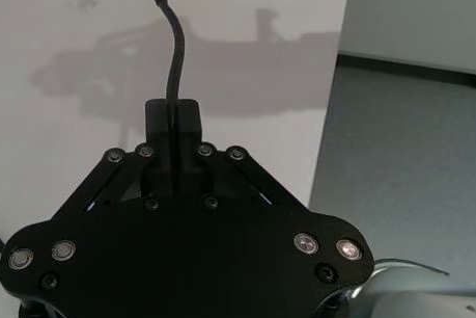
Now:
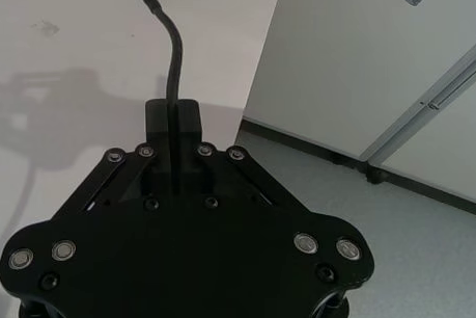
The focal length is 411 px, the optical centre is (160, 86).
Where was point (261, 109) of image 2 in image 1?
[369, 41]
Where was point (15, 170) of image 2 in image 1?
[62, 178]
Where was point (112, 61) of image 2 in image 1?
[161, 27]
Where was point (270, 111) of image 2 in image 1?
[379, 41]
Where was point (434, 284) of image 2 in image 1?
out of view
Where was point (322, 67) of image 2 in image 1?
out of view
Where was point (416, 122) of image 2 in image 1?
out of view
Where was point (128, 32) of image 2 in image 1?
out of view
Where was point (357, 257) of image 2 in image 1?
on the gripper
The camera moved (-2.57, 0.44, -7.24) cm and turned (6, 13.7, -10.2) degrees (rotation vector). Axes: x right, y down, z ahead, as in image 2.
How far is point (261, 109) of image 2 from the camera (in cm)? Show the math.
Match in image 1: (369, 41)
Lens distortion: small
Without the rotation = (369, 41) rotated by (-6, -13.7, 10.2) degrees = (257, 112)
Disparity in x = 257 - 261 = -4 px, too small to triangulate
Estimated depth ~ 127.3 cm
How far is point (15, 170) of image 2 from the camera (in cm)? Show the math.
Match in image 1: (62, 178)
Lens distortion: small
Without the rotation = (62, 178) rotated by (-6, -13.7, 10.2) degrees = (-76, 205)
Disparity in x = -76 - 15 = -91 px
Pixels from centre = -76 - 160 = -236 px
Depth = (focal length * move right - pixels from centre * move ahead) / disparity = (411 * (-2.57) - (-236) * (-7.24)) / (-91) = (-1056.27 - 1708.64) / (-91) = -2764.91 / (-91) = 30.4 cm
